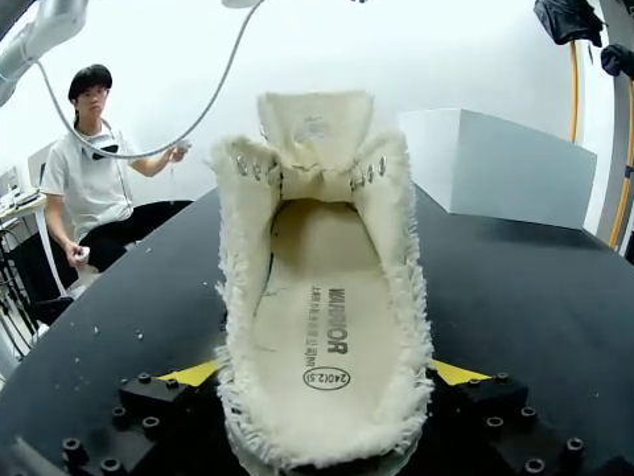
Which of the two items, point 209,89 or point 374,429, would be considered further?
point 209,89

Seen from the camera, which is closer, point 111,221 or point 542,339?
point 542,339

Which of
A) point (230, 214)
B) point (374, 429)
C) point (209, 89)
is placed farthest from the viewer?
point (209, 89)

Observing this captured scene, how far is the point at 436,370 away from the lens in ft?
0.287

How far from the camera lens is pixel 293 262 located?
6.49 inches

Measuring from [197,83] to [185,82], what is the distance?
82mm

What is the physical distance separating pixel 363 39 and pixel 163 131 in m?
1.246

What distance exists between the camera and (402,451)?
5.9 centimetres

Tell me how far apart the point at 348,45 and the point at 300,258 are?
1.502m

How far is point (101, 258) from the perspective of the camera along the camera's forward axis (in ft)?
2.999

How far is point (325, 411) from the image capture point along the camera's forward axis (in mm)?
79

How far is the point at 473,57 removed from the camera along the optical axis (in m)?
1.159

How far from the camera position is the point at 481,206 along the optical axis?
332mm

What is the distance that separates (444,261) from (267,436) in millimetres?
207

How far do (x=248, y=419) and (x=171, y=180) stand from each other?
177.2cm

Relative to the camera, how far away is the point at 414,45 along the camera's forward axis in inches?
46.86

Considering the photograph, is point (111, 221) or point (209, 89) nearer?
point (111, 221)

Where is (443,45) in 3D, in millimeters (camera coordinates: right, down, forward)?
(680, -1100, 1163)

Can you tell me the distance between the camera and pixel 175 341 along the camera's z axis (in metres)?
0.136

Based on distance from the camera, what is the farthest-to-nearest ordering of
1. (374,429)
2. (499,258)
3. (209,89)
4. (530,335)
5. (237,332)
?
(209,89)
(499,258)
(530,335)
(237,332)
(374,429)

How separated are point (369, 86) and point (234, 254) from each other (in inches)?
58.87

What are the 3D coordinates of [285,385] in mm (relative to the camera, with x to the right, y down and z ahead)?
(-12, 53, 90)

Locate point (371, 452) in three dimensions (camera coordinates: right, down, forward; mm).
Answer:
(15, 57, 57)
